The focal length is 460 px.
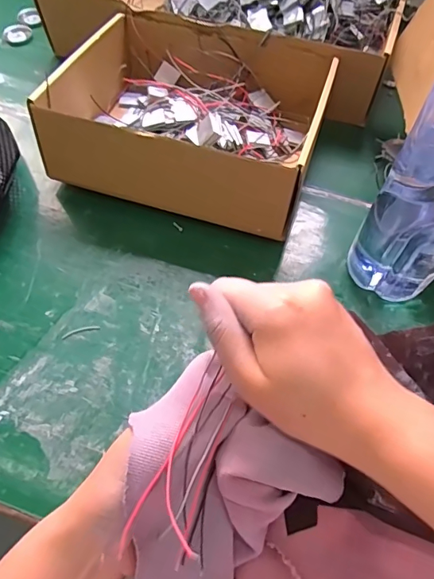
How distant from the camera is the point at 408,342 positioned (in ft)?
1.06

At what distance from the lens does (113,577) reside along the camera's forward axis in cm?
23.3

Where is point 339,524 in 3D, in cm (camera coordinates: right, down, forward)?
(7.1, 13.6, 26.4)

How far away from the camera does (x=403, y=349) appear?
319 mm

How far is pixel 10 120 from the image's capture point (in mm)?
432

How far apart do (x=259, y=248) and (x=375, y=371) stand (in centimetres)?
16.8

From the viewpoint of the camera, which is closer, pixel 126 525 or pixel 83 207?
pixel 126 525

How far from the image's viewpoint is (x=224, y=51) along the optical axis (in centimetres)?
41.8

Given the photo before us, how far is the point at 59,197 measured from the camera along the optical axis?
1.277 ft

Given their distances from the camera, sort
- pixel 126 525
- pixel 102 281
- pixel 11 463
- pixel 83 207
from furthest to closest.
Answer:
pixel 83 207, pixel 102 281, pixel 11 463, pixel 126 525

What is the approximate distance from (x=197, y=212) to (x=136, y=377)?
13.7 cm

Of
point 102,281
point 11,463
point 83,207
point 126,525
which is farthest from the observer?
point 83,207

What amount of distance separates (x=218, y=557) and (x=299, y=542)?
51mm

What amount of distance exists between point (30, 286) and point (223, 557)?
227mm

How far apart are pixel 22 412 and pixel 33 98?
0.22m

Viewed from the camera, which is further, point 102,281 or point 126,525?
point 102,281

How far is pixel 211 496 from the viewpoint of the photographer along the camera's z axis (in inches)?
9.23

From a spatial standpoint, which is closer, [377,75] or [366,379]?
[366,379]

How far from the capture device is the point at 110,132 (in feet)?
1.07

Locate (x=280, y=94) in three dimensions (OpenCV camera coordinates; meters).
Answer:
(0.060, -0.184, 0.430)

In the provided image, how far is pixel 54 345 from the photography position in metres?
0.32

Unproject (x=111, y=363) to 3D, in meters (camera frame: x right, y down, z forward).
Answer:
(-0.073, 0.051, 0.314)

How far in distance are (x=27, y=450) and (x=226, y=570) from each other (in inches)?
5.46
